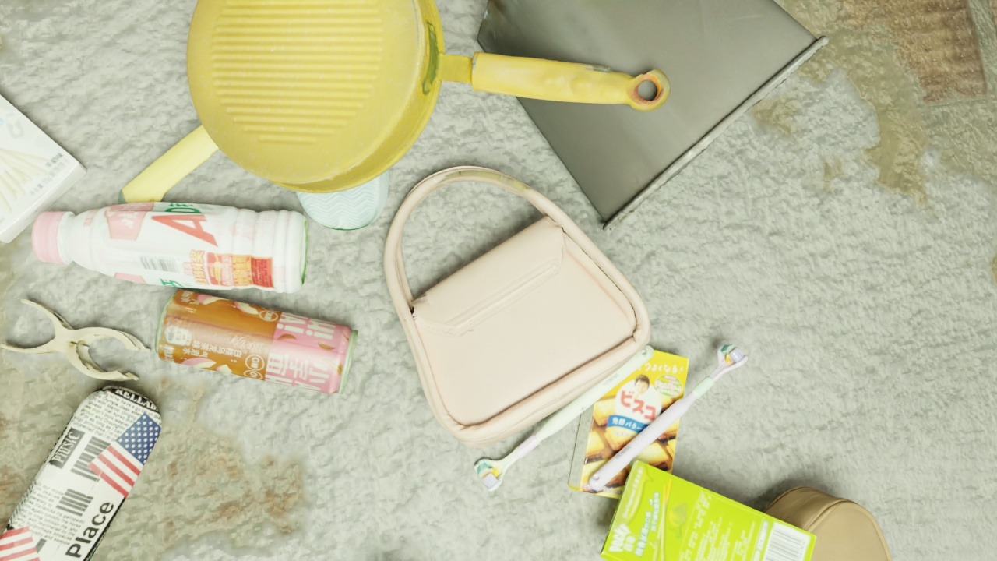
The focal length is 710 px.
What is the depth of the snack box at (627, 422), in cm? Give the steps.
Edge pixels: (640, 367), (618, 498)
True span across the line of sight ~ 12.2 cm
Span in the image = sqrt((640 - 618)**2 + (498 - 367)**2) = 133 px
Distance = focal length * true span / span in the image = 710 * 12.2 / 133 = 65.1 cm
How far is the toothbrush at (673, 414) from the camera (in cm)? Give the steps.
Edge pixels: (586, 486), (739, 349)
True span across the line of sight ~ 18.4 cm
Span in the image = sqrt((739 - 586)**2 + (486 - 349)**2) = 205 px
Distance = focal length * true span / span in the image = 710 * 18.4 / 205 = 63.7 cm
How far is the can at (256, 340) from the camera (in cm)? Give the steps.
Edge pixels: (159, 322), (349, 365)
True span across the line of sight ~ 15.7 cm
Span in the image = sqrt((349 - 159)**2 + (365 - 322)**2) = 195 px
Distance = focal length * true span / span in the image = 710 * 15.7 / 195 = 57.2 cm
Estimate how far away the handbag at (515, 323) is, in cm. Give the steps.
Edge pixels: (416, 183), (565, 405)
True span across the line of sight ~ 22.9 cm
Span in the image = sqrt((565 - 416)**2 + (405 - 183)**2) = 267 px
Distance = focal length * true span / span in the image = 710 * 22.9 / 267 = 60.9 cm
